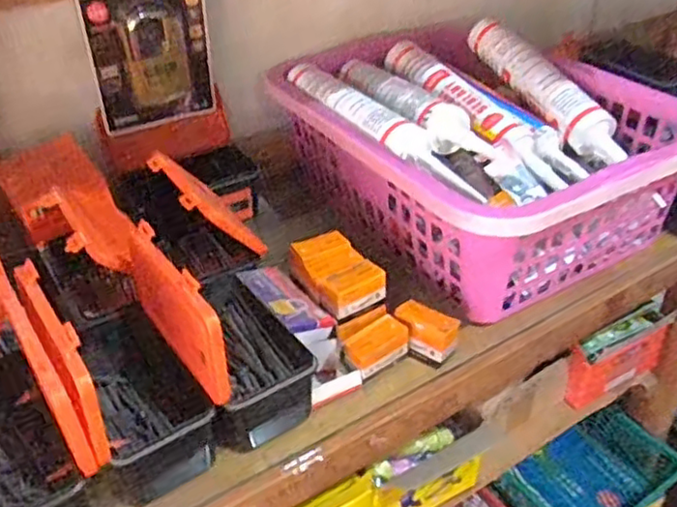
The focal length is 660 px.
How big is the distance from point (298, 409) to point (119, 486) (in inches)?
5.46

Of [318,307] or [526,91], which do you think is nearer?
[318,307]

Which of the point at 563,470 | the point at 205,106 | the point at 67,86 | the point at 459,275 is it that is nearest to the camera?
the point at 459,275

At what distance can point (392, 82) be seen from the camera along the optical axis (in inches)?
28.23

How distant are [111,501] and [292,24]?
1.872ft

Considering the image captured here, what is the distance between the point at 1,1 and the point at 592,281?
0.613 m

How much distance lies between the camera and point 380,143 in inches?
24.16

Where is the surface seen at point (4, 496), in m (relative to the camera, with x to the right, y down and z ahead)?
(-0.225, 0.164, 0.444)

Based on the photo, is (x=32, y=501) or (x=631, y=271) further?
(x=631, y=271)

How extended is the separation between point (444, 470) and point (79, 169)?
1.641 ft

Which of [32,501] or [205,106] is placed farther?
[205,106]

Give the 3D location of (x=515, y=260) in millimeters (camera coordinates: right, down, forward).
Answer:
(154, 6, 573)

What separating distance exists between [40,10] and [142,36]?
9.3cm

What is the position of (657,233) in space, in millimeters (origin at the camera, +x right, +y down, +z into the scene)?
(330, -21, 683)

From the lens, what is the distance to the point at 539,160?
667 mm

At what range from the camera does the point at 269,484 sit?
0.497 m

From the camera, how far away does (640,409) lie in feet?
3.237

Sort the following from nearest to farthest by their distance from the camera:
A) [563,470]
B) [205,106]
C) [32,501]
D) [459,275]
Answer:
[32,501] → [459,275] → [205,106] → [563,470]

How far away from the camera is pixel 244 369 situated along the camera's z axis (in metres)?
0.503

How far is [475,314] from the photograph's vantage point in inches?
23.48

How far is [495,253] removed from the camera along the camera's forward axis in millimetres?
551

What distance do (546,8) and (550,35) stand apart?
0.140 ft

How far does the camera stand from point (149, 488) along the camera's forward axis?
0.474 metres
